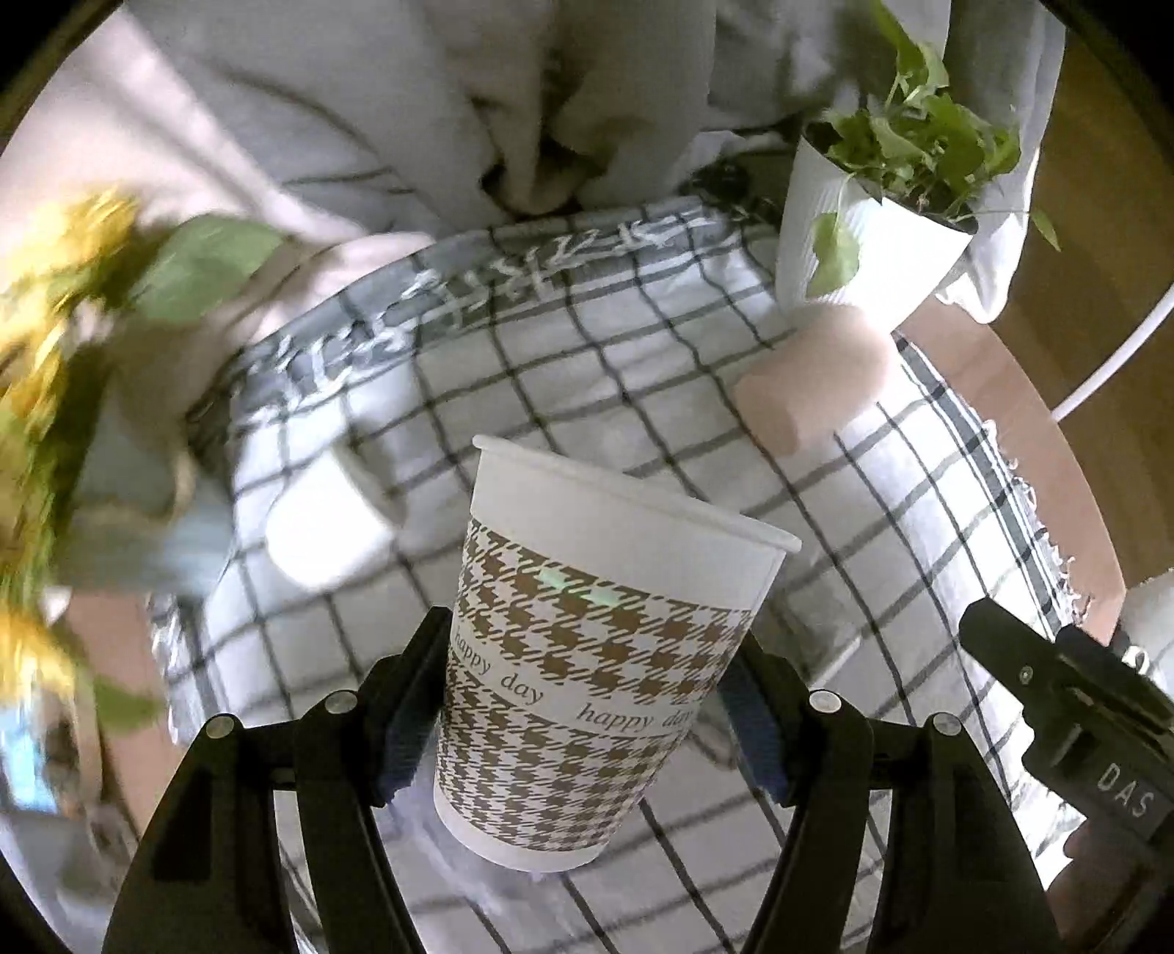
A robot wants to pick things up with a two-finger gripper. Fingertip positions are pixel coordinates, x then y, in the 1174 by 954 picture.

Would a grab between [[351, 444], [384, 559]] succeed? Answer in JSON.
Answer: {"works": true}

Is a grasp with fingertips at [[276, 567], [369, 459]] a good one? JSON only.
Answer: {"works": true}

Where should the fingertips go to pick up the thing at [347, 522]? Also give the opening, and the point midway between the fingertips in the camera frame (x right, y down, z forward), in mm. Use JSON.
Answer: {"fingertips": [[280, 575], [388, 492]], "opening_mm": 86, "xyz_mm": [-143, 21, 229]}

